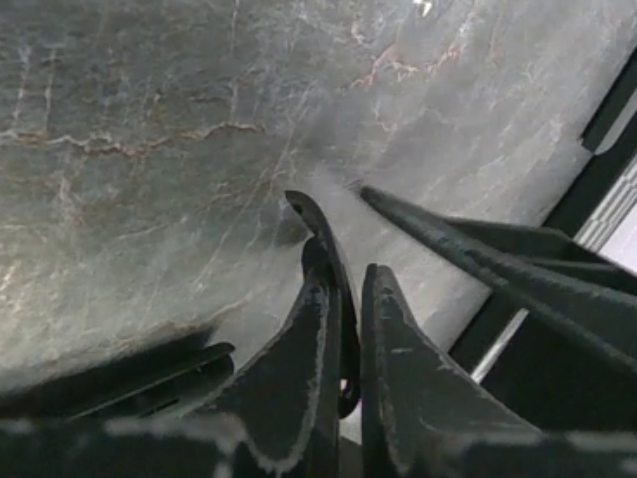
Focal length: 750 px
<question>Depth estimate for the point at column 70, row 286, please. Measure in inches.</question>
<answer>5.0</answer>
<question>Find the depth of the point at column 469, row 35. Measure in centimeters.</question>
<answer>18.8</answer>
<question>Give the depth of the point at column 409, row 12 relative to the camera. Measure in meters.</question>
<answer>0.155</answer>
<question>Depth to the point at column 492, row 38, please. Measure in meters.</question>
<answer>0.202</answer>
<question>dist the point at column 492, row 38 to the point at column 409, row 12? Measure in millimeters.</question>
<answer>56</answer>
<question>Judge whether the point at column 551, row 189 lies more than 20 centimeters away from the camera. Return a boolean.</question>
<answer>True</answer>
